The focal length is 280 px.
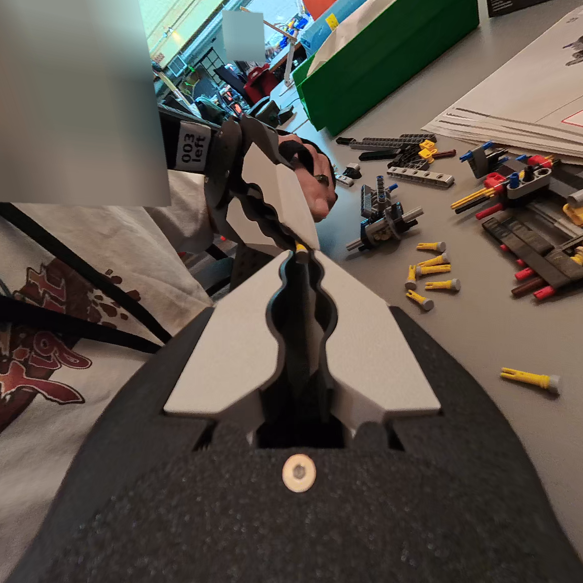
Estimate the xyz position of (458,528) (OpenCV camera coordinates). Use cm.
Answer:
(2.6, 3.7, 4.3)

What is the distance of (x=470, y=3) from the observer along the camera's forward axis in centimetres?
37.3

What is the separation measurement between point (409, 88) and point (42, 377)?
0.56 m

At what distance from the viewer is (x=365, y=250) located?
25.9cm

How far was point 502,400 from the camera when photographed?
0.13 metres

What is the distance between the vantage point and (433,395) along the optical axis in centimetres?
6.6

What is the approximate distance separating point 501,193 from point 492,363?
112 millimetres

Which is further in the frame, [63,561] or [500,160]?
[500,160]

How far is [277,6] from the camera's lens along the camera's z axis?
4008mm

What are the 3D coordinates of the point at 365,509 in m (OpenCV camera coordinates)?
(0.012, 0.035, 0.046)

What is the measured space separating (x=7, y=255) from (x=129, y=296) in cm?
8.5

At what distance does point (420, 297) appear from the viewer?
18.6cm

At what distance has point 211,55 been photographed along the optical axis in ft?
15.88

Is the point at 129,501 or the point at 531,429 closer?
the point at 129,501

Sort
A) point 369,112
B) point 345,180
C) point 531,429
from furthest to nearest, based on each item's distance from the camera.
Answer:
point 369,112 > point 345,180 > point 531,429

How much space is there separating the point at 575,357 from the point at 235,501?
6.28 inches

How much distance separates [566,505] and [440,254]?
0.15 meters

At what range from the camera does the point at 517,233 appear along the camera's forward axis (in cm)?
16.5

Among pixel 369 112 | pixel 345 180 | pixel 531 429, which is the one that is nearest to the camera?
pixel 531 429

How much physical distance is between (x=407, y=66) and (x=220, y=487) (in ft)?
1.90

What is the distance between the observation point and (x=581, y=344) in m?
0.12

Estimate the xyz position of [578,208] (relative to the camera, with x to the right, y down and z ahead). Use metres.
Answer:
(0.161, -0.047, 0.144)
